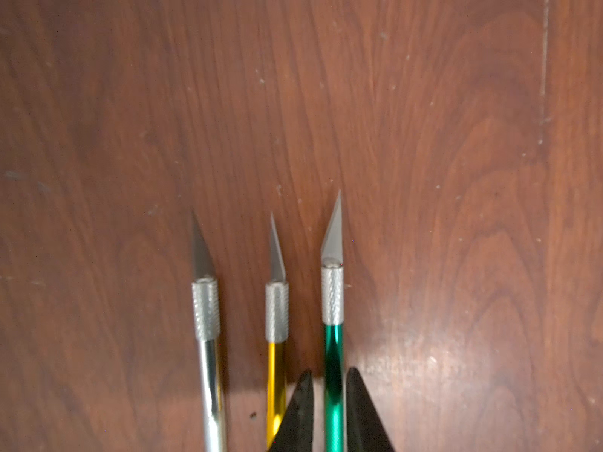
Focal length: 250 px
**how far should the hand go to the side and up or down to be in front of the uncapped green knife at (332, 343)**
Right 0.0 in, up 0.4 in.

